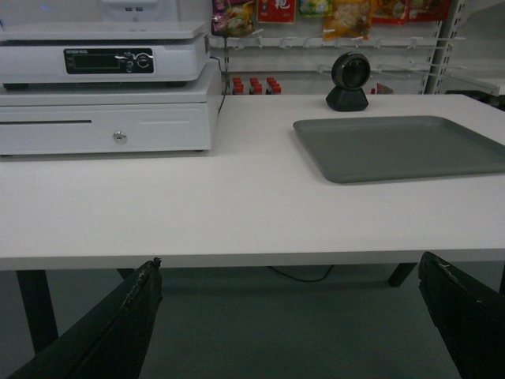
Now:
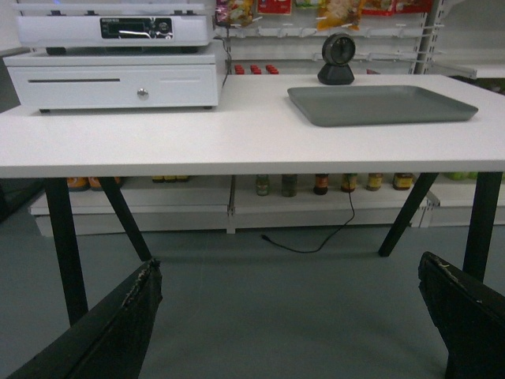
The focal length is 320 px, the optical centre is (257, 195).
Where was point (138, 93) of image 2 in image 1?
[114, 136]
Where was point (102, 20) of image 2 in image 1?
[66, 51]
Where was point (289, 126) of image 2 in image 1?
[297, 181]
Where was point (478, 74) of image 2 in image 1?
[501, 91]
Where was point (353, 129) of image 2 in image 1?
[375, 185]
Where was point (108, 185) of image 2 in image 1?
hidden
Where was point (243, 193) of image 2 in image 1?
hidden
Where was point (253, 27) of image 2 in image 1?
[253, 36]
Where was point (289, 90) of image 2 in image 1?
[295, 124]
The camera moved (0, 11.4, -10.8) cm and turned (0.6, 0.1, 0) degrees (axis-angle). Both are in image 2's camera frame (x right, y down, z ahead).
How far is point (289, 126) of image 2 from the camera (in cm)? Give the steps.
Match in image 1: (297, 181)
Lens distortion: small
Corrected for the turn = (297, 181) rotated by (-0.6, -0.1, 0) degrees = (296, 184)
Disparity in y = 184 − 126 = 58 px
Pixels from centre = 184 − 195 = -11 px
Depth = (focal length × move down − pixels from centre × move ahead) / disparity = (320 × 11.4 − (-11) × (-10.8)) / 58 = (3648 − 118.8) / 58 = 3529.2 / 58 = 60.8 cm
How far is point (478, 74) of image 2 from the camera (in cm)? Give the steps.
Match in image 1: (501, 91)
Lens distortion: small
Corrected for the turn = (501, 91) rotated by (-0.6, -0.1, 0) degrees = (499, 95)
Disparity in x = 499 − 478 = 21 px
Pixels from centre = 499 − 257 = 242 px
Depth = (focal length × move right − pixels from centre × move ahead) / disparity = (320 × 0 − 242 × (-10.8)) / 21 = (0 − (-2613.6)) / 21 = 2613.6 / 21 = 124.5 cm
